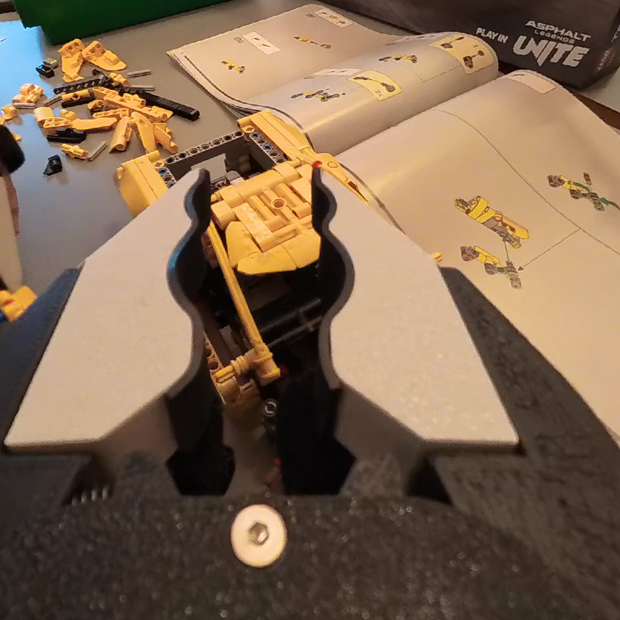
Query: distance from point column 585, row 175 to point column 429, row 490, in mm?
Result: 304 mm
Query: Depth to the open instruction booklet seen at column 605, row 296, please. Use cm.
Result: 25.7 cm
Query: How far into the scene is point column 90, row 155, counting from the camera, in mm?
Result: 331 mm
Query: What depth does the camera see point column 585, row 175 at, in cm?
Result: 30.2 cm
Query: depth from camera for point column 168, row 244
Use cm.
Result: 9.7 cm
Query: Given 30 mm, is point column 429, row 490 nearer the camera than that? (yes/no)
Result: no
